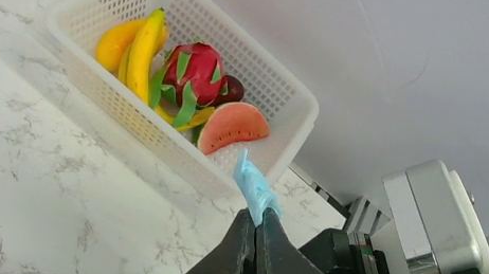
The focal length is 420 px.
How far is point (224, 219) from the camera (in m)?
0.600
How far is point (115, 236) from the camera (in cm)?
50.8
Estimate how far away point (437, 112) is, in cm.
60.7
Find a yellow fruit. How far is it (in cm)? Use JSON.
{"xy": [119, 37], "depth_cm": 57.8}
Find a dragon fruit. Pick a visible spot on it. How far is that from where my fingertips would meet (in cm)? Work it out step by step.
Where the fingertips would meet: at (255, 218), depth ≈ 14.9 cm
Dragon fruit: at (192, 79), depth ≈ 57.7 cm
Forward = object depth − fingertip depth = 57.7 − 14.9 = 42.8 cm
Right of the fingertips ≈ -9.3 cm
Down from the fingertips ≈ -13.9 cm
Straight-line distance = √(forward² + right² + down²) = √(42.8² + (-9.3)² + (-13.9)²) = 46.0 cm
